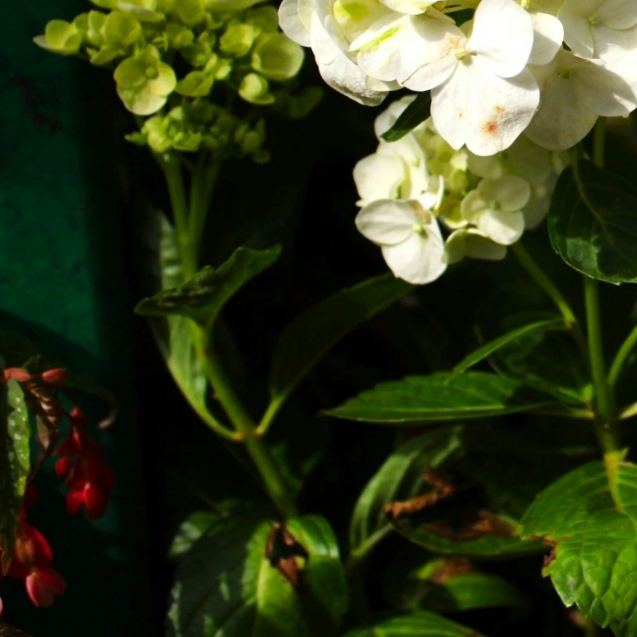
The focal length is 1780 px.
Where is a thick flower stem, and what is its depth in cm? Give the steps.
Position in the image: (204, 340)
Edge pixels: (171, 159), (283, 515)
Size in pixels = √((283 - 171)² + (515 - 159)²) = 373 px
True size ≈ 13.1 cm
Depth = focal length × true size / size in pixels = 1780 × 13.1 / 373 = 62.5 cm
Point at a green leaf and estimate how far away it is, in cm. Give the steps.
Position in the image: (441, 399)
Edge pixels: (327, 413), (553, 402)
Size in pixels = √((553 - 327)² + (413 - 402)²) = 226 px
True size ≈ 7.8 cm
Depth = focal length × true size / size in pixels = 1780 × 7.8 / 226 = 61.4 cm
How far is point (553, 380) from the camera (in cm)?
62.8
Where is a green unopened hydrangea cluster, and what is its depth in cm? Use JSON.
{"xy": [188, 51], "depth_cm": 60.0}
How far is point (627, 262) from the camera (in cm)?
56.3
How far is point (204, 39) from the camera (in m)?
0.600
